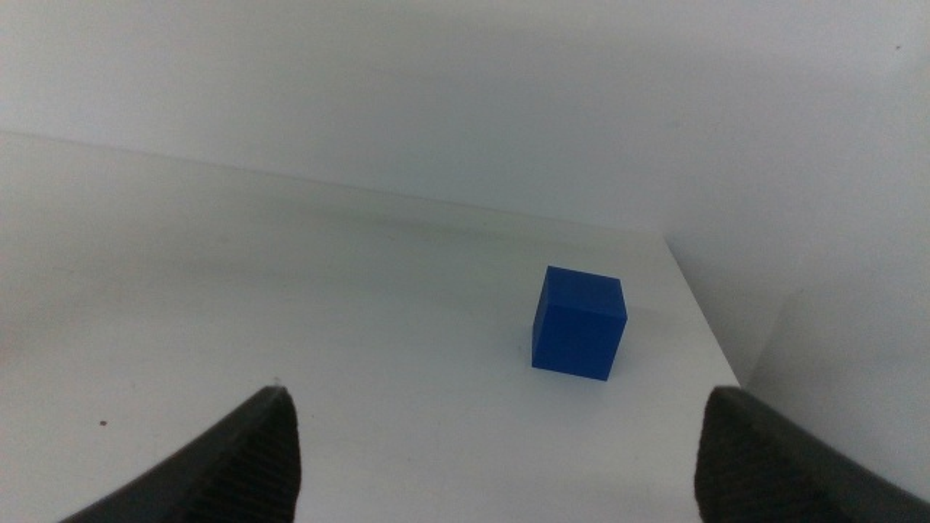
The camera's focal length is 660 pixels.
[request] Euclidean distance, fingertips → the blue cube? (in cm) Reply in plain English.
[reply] Around 28.9 cm, I'd say.
